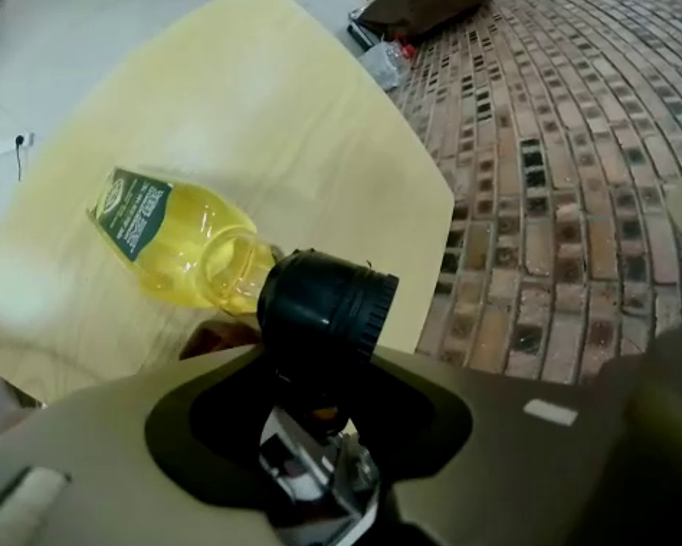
Question: What's the depth of the surface at (376,126) in this frame? No need to be exact. Reply in plain English.
Answer: The surface at (376,126) appears at a camera distance of 30 centimeters.

Question: the surface at (238,105) further from lens than the surface at (498,159)
(Y/N)
Answer: N

Question: The surface at (425,118) is less than 50 centimeters from camera, true? (Y/N)
Answer: N

Question: Is it the surface at (123,108) or the surface at (422,128) that's closer to the camera? Reply in plain English.
Answer: Looking at the surface at (123,108) and the surface at (422,128), the camera sits closer to the surface at (123,108).

Question: How far is the surface at (327,107) from me, looking through this camera? No need to be exact. Reply in plain English.
Answer: The z-distance from the camera to the surface at (327,107) is 24 centimeters.

Question: What's the 3D distance the surface at (425,118) to the surface at (327,107)? No need to be exact. Reply in plain English.
Answer: The actual distance between the surface at (425,118) and the surface at (327,107) is close to 72 centimeters.

